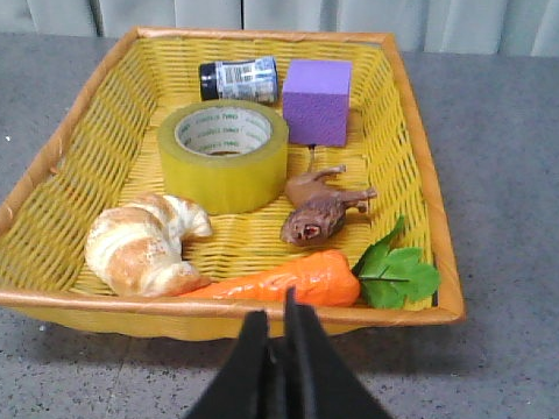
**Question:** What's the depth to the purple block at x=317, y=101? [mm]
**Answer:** The camera is 515 millimetres from the purple block at x=317, y=101.

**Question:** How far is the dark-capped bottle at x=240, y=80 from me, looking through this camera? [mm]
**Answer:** I'd say 570 millimetres.

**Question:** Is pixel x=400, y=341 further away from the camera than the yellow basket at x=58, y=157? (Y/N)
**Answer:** N

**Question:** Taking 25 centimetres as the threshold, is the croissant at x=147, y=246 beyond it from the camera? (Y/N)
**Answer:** Y

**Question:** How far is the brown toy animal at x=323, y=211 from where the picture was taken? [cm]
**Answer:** About 42.2 centimetres.

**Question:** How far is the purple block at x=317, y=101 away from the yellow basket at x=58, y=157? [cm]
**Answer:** Close to 22.5 centimetres.

